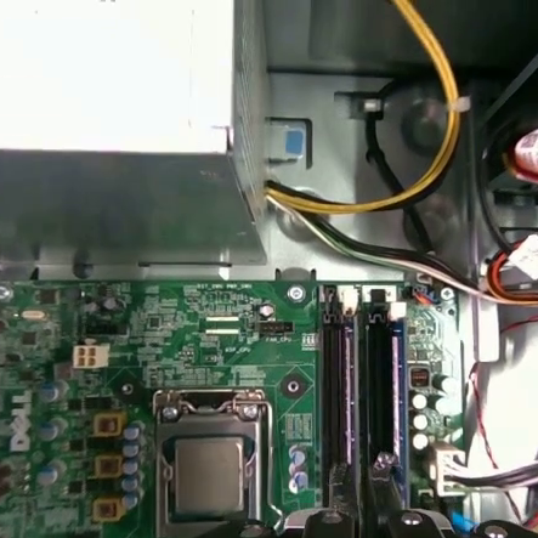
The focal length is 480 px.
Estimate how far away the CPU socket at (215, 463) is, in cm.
21.3
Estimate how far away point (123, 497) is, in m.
0.211
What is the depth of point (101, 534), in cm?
21.2
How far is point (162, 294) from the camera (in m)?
0.222
